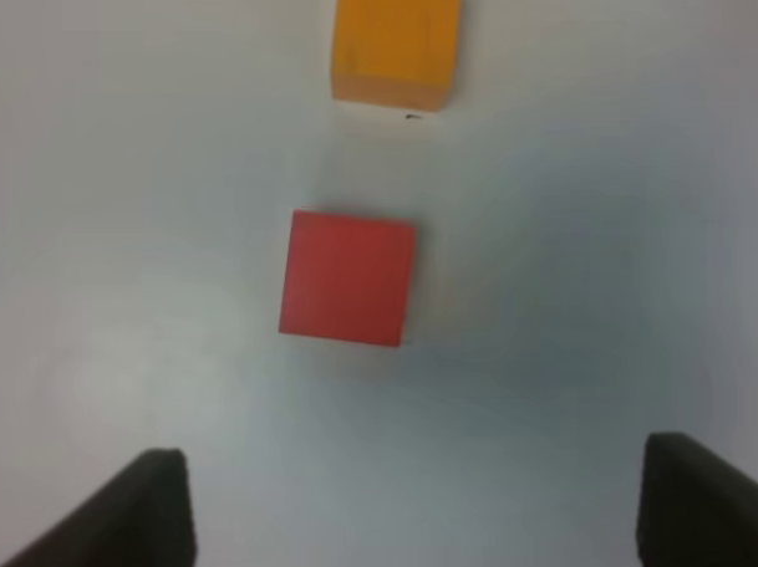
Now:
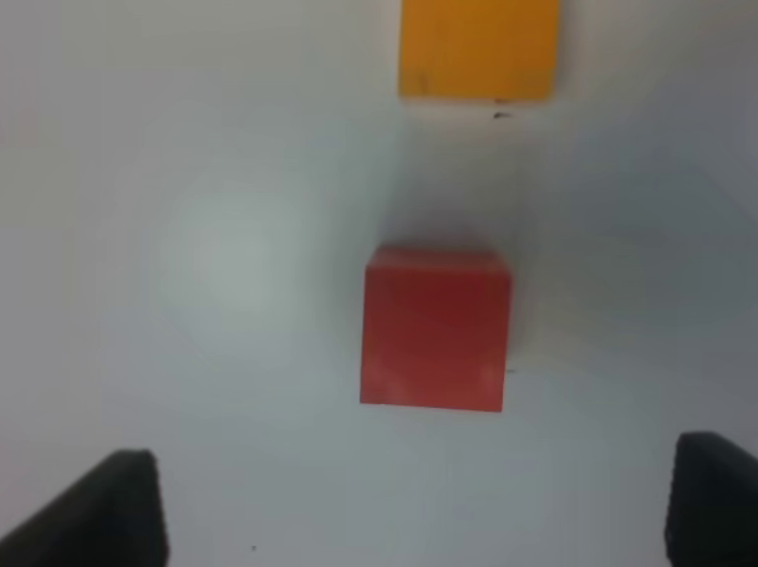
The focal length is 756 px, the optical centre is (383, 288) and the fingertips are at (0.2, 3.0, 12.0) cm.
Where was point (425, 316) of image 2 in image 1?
[340, 258]
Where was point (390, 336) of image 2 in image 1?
[309, 273]
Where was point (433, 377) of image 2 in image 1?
[344, 312]
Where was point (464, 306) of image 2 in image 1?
[374, 251]
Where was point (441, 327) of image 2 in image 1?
[353, 268]
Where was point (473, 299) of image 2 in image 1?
[382, 245]
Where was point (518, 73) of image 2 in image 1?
[426, 66]
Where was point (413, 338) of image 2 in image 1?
[329, 277]
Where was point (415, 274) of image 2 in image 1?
[334, 219]
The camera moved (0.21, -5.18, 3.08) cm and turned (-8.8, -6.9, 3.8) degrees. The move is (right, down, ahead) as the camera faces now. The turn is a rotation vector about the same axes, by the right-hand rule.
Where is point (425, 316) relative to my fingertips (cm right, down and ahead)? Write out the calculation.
In image 1: (340, 258)
Lens distortion: small
With the camera's turn undone = (340, 258) rotated by (8.8, 6.9, -3.8) degrees = (425, 140)
Parallax in y = 140 - 316 = -176 px
Pixels from centre = 140 - 288 = -148 px
Depth = (focal length * move down - pixels from centre * move ahead) / parallax = (756 * (-5.18) - (-148) * 3.08) / (-176) = (-3916.08 - (-455.84)) / (-176) = -3460.24 / (-176) = 19.7 cm
Right of the camera = (x - centre x) * depth / focal length = (425 - 383) * 19.7 / 756 = 1.1 cm
Down from the camera = (y - centre y) * depth / focal length = (316 - 288) * 19.7 / 756 = 0.7 cm
Offset = (right, down, depth) - fingertips = (1.1, 0.7, 19.7) - (0.2, 3.0, 12.0) = (0.9, -2.3, 7.7) cm
Is that point where the fingertips would close? no
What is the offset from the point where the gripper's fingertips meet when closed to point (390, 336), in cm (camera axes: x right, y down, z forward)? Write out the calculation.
In image 1: (309, 273)
Lens distortion: small
With the camera's turn undone = (309, 273) rotated by (8.8, 6.9, -3.8) degrees = (395, 158)
Parallax in y = 158 - 336 = -178 px
Pixels from centre = 158 - 288 = -130 px
Depth = (focal length * move down - pixels from centre * move ahead) / parallax = (756 * (-5.18) - (-130) * 3.08) / (-178) = (-3916.08 - (-400.4)) / (-178) = -3515.68 / (-178) = 19.8 cm
Right of the camera = (x - centre x) * depth / focal length = (390 - 383) * 19.8 / 756 = 0.2 cm
Down from the camera = (y - centre y) * depth / focal length = (336 - 288) * 19.8 / 756 = 1.3 cm
Offset = (right, down, depth) - fingertips = (0.2, 1.3, 19.8) - (0.2, 3.0, 12.0) = (0.0, -1.7, 7.8) cm
Is that point where the fingertips would close? no
